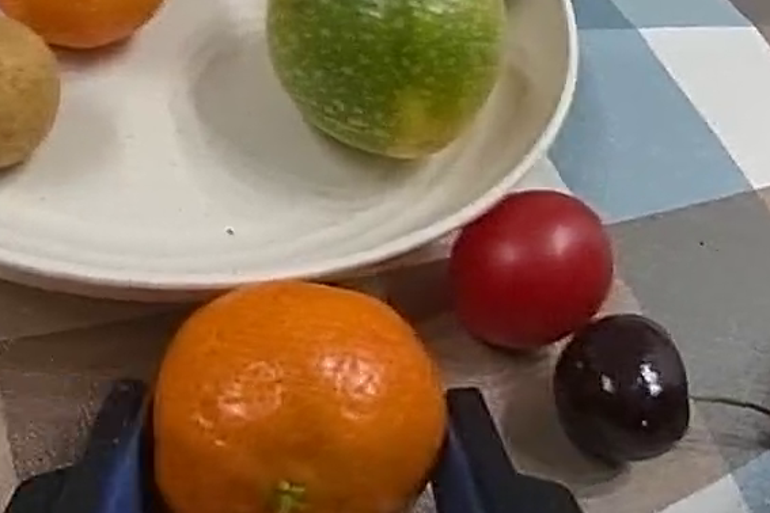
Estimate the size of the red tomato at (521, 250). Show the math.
Actual span ≈ 2.7 cm
Edges: (499, 202), (561, 337)
Span in pixels = √((561 − 499)² + (337 − 202)²) = 149 px
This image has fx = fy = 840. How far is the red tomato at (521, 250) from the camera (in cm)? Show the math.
Depth = focal length × actual span ÷ span in pixels = 840 × 2.7 ÷ 149 = 15.2 cm
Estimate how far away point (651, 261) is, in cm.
18.2
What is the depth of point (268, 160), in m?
0.170
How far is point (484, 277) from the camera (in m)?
0.141
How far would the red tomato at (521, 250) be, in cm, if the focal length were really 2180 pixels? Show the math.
Depth = focal length × actual span ÷ span in pixels = 2180 × 2.7 ÷ 149 = 39.5 cm
